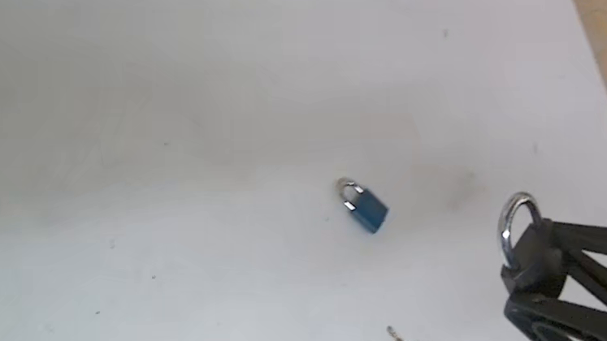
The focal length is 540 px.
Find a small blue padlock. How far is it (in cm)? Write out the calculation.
Location: (366, 207)
Opposite edges: (338, 180), (382, 224)
Apparent span = √((382 - 338)² + (224 - 180)²) = 62 px
Actual span ≈ 4.6 cm
Distance from the camera = focal length × actual span / apparent span = 540 × 4.6 / 62 = 40.1 cm
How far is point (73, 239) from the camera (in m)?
0.310
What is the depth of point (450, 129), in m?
0.500
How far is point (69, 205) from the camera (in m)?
0.313
